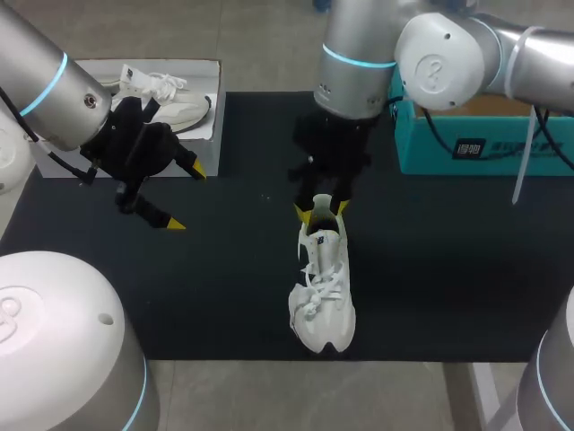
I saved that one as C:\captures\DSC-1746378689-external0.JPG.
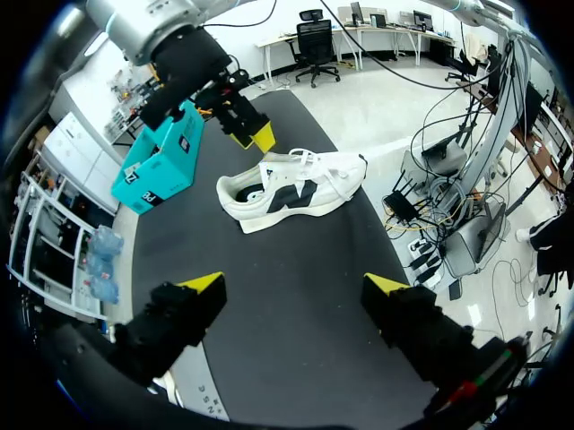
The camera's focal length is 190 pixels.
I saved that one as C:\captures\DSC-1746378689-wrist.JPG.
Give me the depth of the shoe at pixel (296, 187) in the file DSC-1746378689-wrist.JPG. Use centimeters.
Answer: The range from the camera to the shoe at pixel (296, 187) in the file DSC-1746378689-wrist.JPG is 32.2 cm.
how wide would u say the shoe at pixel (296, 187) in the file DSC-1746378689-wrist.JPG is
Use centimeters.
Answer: The span of the shoe at pixel (296, 187) in the file DSC-1746378689-wrist.JPG from edge to edge is 11.6 cm.
